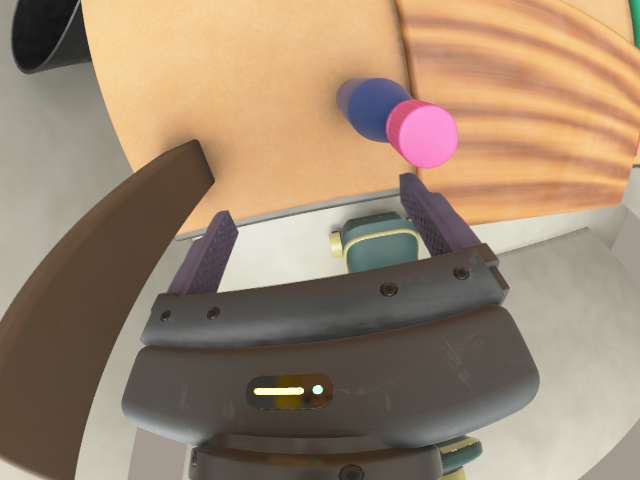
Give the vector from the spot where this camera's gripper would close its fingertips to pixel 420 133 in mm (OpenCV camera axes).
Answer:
(41, -16, -74)

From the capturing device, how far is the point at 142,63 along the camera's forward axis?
0.542 feet

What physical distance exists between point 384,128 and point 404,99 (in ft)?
0.06

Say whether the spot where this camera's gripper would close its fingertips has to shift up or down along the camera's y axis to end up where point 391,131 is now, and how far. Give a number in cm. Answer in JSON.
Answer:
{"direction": "up", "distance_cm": 2.0}

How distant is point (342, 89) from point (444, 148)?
134 millimetres

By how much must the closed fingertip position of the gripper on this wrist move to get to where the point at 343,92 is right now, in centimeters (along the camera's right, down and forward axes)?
(2.2, -9.2, 1.3)

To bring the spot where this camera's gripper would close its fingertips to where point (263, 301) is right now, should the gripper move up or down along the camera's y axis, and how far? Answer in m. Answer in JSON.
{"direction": "down", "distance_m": 0.040}

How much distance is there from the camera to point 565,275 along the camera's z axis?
3.570 feet

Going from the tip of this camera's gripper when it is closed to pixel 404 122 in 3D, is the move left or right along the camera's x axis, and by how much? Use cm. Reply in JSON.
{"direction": "right", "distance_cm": 3.4}

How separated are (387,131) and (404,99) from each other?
2.3 cm

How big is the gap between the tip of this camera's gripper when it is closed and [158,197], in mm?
125

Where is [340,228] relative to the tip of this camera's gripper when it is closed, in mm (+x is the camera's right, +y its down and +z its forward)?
(113, -39, 1137)

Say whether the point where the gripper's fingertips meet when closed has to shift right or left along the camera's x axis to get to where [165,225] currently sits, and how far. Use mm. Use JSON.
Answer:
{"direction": "left", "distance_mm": 120}

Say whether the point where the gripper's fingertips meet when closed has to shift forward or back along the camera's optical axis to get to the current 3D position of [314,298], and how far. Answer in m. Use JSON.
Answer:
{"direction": "back", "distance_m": 0.088}

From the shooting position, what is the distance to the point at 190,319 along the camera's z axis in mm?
64

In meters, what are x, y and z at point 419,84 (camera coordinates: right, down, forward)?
(0.096, -0.149, 0.186)

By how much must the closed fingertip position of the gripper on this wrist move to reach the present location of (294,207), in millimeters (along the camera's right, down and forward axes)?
(-27, -17, 145)

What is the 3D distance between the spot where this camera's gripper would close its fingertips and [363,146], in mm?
132

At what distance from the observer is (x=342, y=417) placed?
0.120 ft

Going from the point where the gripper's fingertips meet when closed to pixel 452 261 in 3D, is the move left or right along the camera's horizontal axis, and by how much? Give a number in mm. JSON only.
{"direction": "right", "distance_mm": 41}
